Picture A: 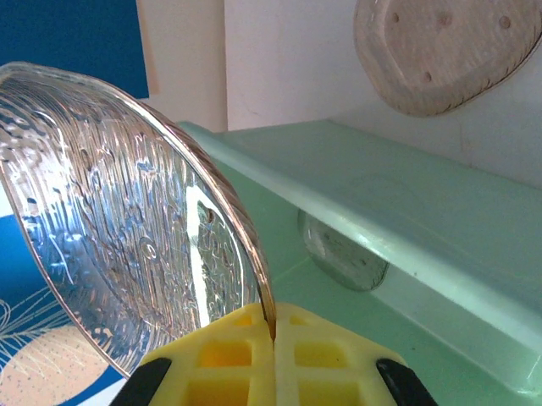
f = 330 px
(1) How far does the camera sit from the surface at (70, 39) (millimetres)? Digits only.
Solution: 398
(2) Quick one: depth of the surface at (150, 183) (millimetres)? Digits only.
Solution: 131
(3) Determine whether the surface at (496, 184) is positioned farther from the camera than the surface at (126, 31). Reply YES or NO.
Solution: NO.
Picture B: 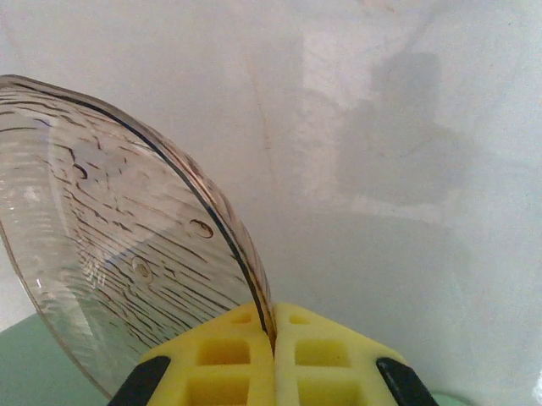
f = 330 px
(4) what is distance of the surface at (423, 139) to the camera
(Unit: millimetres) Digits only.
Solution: 147
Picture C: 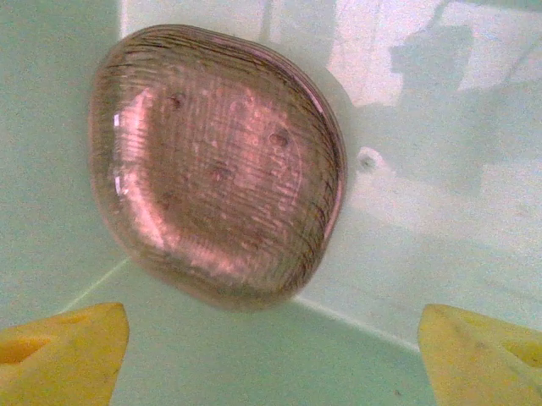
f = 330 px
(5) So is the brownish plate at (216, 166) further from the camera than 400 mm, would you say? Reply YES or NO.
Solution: NO.
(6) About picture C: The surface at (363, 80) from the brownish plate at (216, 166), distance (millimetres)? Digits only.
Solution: 87
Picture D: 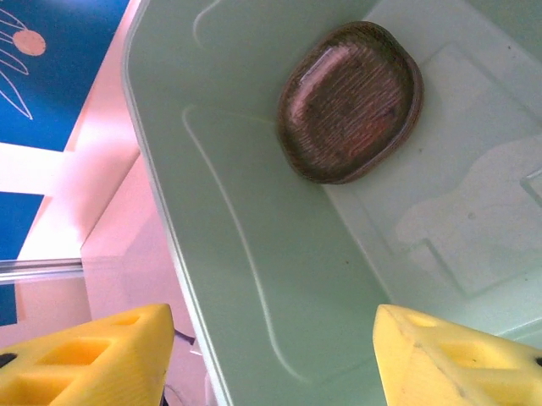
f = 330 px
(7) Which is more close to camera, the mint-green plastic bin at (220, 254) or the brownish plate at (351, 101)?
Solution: mint-green plastic bin
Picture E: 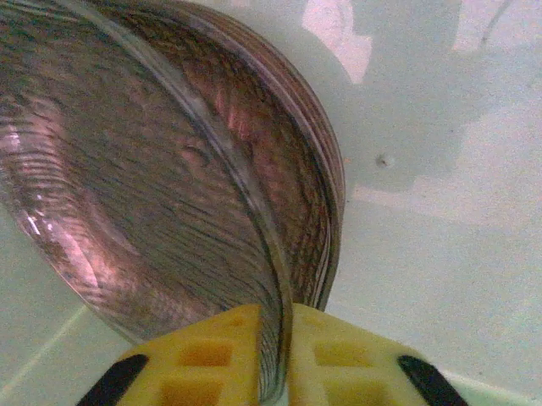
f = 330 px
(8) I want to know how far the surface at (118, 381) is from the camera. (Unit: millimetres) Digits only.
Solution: 57
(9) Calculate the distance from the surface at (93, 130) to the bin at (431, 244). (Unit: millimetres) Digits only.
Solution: 136
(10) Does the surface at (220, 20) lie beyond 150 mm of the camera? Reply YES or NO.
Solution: NO.
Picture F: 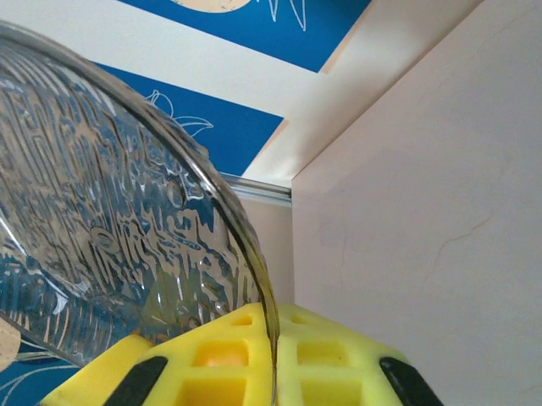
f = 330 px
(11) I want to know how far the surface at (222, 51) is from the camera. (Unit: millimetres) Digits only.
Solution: 516
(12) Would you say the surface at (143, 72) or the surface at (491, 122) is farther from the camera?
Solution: surface at (143, 72)
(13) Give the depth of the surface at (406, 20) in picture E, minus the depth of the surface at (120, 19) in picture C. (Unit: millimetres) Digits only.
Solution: -85
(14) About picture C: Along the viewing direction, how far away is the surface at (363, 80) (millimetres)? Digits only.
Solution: 150
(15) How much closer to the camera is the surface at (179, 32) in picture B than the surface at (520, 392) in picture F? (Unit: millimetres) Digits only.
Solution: 148
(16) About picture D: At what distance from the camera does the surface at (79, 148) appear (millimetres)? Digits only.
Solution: 601
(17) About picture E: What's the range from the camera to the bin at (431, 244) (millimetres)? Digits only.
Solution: 128
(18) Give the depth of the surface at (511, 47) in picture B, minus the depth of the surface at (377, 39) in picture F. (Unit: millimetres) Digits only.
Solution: -369
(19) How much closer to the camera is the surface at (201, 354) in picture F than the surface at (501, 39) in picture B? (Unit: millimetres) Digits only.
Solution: 57
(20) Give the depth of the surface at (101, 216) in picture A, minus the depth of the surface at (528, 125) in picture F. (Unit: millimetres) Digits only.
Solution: -191
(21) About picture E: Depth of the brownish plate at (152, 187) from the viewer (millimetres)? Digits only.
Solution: 125
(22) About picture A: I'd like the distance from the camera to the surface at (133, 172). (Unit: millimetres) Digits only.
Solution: 133
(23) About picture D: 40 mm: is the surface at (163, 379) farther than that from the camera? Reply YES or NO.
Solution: YES.
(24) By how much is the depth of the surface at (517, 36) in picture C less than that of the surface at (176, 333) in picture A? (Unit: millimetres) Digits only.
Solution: 36
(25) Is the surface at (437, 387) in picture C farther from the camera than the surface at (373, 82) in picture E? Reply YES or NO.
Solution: NO.
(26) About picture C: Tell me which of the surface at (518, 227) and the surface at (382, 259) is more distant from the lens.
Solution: surface at (382, 259)
